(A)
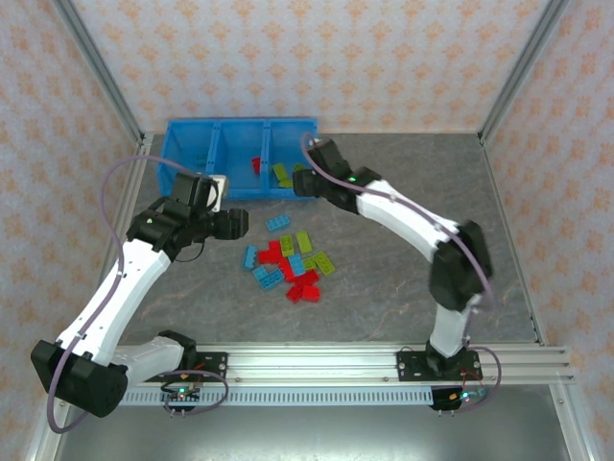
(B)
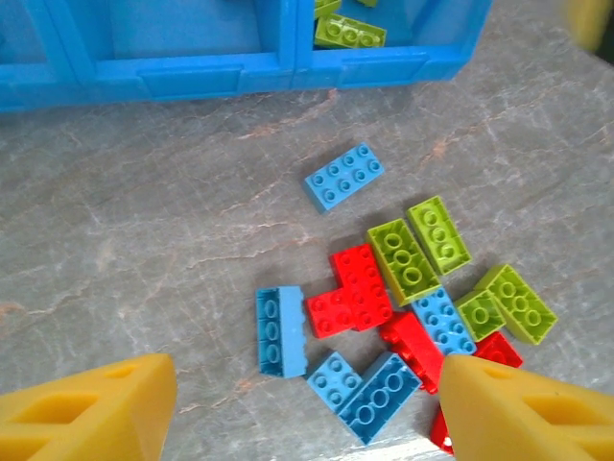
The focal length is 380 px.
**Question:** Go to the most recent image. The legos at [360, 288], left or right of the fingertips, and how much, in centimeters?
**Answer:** right by 4

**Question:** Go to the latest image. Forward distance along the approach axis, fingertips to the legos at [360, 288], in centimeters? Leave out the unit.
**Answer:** 18

